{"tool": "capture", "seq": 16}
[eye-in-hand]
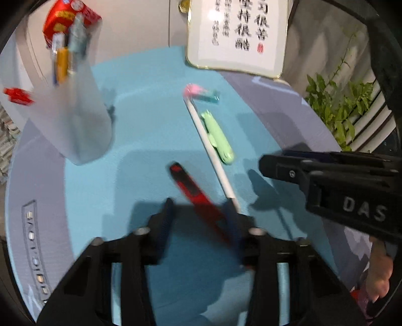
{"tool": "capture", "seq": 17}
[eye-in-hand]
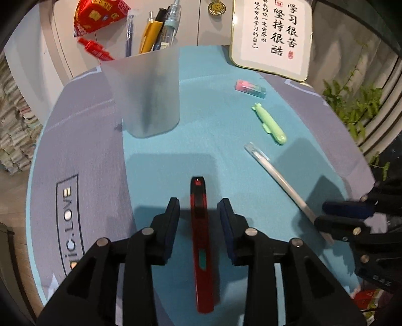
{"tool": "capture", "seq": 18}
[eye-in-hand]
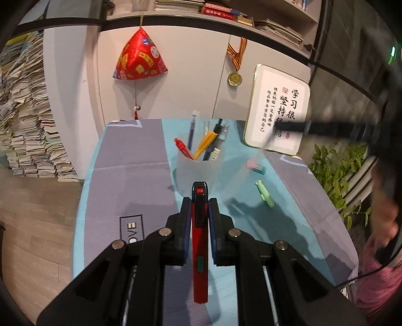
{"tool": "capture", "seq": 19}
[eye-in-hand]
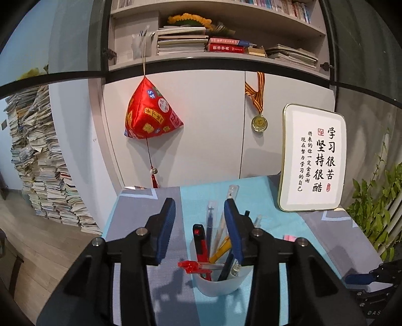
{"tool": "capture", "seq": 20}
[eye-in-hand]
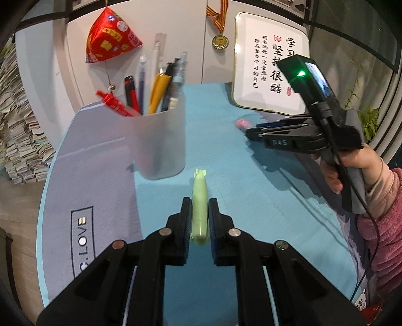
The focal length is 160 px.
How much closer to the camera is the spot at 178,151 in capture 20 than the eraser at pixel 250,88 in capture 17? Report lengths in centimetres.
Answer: 3.5 centimetres
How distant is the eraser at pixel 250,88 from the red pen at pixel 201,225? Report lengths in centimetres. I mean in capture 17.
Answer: 20.1 centimetres
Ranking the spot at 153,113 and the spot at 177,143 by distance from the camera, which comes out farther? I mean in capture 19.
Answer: The spot at 177,143
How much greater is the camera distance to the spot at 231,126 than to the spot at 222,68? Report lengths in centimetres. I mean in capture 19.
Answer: 9.2 centimetres
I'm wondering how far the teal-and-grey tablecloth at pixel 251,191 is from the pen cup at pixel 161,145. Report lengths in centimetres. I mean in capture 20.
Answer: 12.0 centimetres
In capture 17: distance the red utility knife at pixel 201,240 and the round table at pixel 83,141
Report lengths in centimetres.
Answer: 18.0 centimetres
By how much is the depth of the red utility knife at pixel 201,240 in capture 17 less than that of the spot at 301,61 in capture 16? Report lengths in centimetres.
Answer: 40.9 centimetres
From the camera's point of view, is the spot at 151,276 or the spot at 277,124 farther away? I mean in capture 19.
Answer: The spot at 277,124
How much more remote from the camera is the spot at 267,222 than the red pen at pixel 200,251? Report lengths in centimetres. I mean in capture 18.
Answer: 15.6 centimetres
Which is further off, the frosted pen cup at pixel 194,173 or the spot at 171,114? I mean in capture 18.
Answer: The spot at 171,114
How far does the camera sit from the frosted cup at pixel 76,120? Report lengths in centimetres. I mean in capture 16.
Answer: 9.2 centimetres
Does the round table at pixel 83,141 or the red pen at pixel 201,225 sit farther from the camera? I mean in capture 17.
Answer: The round table
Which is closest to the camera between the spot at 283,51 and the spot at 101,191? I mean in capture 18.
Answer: The spot at 101,191
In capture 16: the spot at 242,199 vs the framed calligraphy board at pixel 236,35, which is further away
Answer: The framed calligraphy board at pixel 236,35
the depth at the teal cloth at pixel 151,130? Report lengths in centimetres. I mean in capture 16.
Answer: 16.0 centimetres
